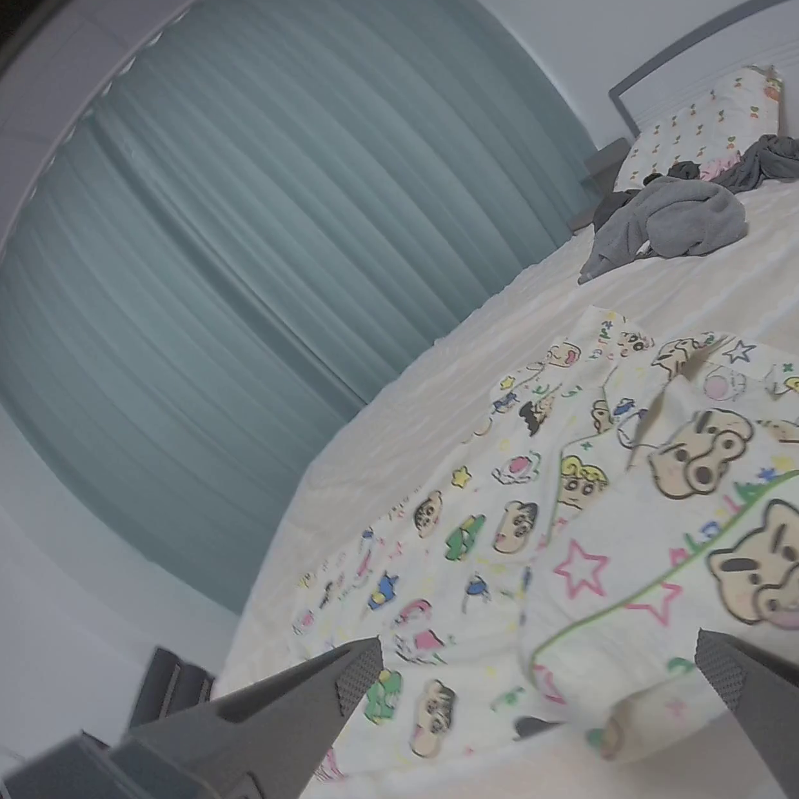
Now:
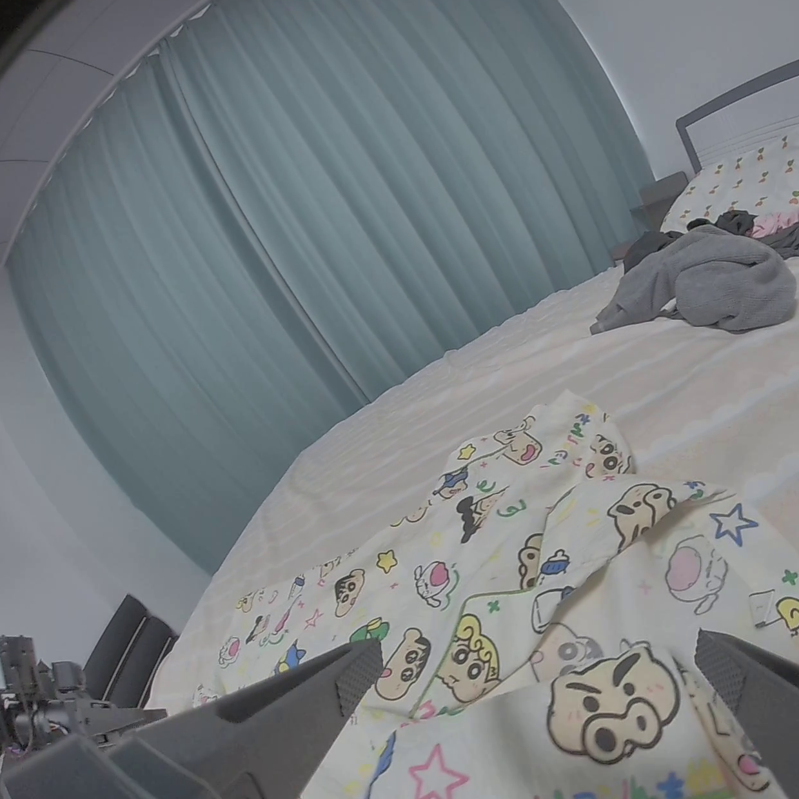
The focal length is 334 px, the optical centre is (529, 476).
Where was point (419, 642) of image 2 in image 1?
[522, 508]
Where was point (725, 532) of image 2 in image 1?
[736, 358]
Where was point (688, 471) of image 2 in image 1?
[699, 331]
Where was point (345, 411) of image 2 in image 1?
[345, 418]
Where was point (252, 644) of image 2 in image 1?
[330, 604]
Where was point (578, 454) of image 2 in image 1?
[609, 351]
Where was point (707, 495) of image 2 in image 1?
[717, 340]
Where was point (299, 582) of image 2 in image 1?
[367, 535]
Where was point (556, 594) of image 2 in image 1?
[634, 417]
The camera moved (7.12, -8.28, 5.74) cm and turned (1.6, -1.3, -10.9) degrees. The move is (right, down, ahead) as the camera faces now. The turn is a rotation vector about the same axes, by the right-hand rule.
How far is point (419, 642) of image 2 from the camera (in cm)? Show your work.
Same point in image 1: (522, 508)
Lens distortion: too large to triangulate
Depth by eye ≈ 21.1 cm
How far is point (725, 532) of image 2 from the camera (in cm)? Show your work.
Same point in image 1: (736, 358)
Lens distortion: too large to triangulate
Depth by eye ≈ 16.5 cm
